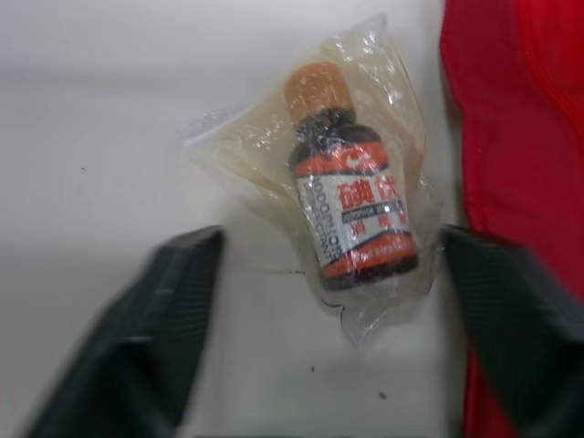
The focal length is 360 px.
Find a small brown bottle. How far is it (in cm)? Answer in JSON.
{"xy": [356, 213], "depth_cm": 8.8}
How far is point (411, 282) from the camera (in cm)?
9.5
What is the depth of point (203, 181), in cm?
10.2
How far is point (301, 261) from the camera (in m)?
0.101
